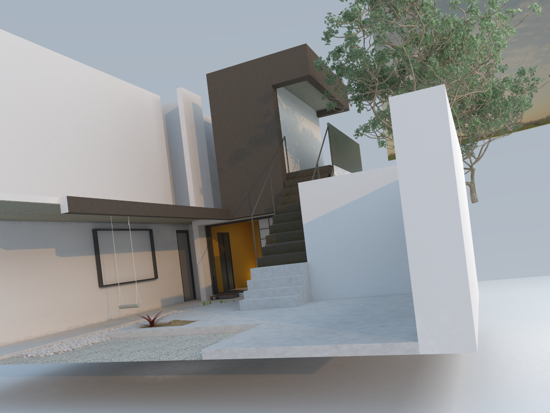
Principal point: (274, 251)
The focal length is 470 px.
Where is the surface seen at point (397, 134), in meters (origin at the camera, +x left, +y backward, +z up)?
(-1.11, -4.32, 1.07)

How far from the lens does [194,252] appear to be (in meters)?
13.8

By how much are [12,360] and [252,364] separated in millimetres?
3522

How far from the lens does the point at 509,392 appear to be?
4900mm

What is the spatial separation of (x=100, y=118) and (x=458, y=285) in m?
9.52

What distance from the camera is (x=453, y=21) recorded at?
9.77 meters

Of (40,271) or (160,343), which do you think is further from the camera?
(40,271)

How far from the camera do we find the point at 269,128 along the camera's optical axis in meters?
11.5

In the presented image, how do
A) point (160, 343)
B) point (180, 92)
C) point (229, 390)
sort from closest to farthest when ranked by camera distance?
point (229, 390)
point (160, 343)
point (180, 92)

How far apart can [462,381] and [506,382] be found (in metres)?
0.45

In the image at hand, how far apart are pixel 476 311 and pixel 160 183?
31.6 feet

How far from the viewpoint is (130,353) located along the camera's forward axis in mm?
6237

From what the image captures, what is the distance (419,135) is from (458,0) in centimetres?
623

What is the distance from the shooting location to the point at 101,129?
36.2 ft

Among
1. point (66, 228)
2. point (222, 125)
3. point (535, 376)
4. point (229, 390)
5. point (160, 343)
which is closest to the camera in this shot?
point (535, 376)

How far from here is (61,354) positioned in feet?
22.5

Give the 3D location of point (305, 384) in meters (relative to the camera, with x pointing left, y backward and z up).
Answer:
(-0.40, -6.10, -1.71)

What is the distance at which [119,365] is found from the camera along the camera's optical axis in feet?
28.8

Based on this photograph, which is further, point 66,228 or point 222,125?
point 222,125

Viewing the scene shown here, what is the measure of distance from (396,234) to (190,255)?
7197 millimetres

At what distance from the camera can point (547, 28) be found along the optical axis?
18.3 meters

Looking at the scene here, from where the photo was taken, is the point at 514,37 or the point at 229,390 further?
the point at 514,37

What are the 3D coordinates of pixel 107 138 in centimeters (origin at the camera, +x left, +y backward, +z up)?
(394, -1116, 266)
